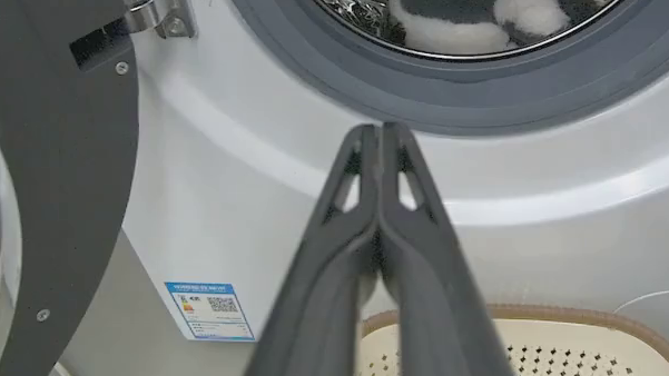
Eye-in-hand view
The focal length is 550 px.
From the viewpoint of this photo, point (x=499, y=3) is 48 cm away.
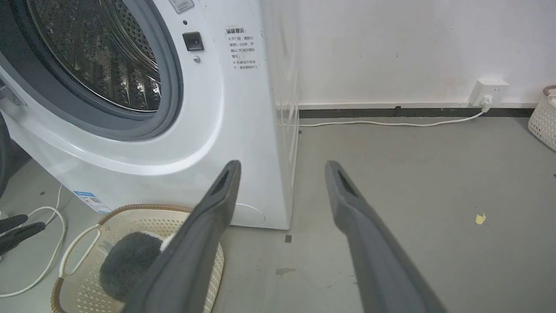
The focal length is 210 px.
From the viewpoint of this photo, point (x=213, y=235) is 7 cm away.
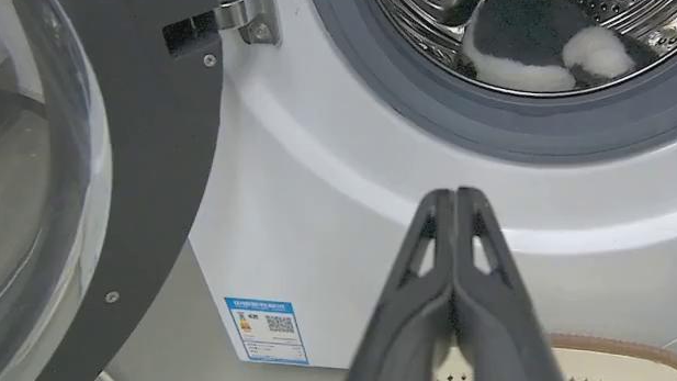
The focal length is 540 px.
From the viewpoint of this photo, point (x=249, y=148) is 44 cm away.
